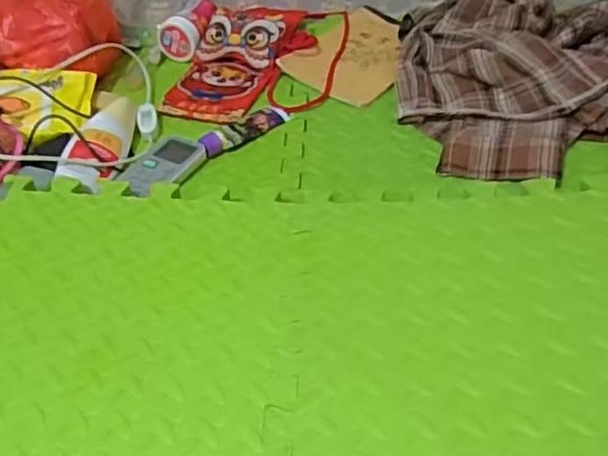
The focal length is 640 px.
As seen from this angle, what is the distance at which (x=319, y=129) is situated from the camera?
704 mm

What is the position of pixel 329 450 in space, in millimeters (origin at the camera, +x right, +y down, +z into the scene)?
(16, 140, 406)

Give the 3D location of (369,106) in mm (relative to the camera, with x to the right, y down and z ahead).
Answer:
(73, -136, 730)

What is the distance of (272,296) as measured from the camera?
0.501 meters

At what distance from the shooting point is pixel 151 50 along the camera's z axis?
2.762ft

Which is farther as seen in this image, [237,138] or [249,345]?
[237,138]

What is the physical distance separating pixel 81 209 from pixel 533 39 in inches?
19.58

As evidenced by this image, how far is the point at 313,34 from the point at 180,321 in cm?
48.8

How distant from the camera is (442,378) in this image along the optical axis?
1.440 ft

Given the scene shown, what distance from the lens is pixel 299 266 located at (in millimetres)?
521

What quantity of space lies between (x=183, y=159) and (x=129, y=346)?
0.250m

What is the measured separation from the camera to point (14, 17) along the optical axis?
0.758 metres

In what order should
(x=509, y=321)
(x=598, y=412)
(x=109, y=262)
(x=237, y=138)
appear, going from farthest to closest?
(x=237, y=138) > (x=109, y=262) > (x=509, y=321) > (x=598, y=412)

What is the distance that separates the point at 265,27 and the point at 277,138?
176 mm

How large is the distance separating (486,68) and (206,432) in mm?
478

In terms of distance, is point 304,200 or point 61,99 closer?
point 304,200

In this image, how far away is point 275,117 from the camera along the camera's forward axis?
719 millimetres

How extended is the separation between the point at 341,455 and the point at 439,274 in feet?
0.547

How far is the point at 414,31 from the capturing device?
0.783 meters

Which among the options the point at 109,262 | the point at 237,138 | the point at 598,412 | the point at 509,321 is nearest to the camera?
the point at 598,412

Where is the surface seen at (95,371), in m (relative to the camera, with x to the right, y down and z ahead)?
(-0.148, 0.102, 0.449)

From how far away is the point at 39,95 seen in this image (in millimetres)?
723

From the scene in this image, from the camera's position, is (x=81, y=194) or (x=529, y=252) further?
(x=81, y=194)
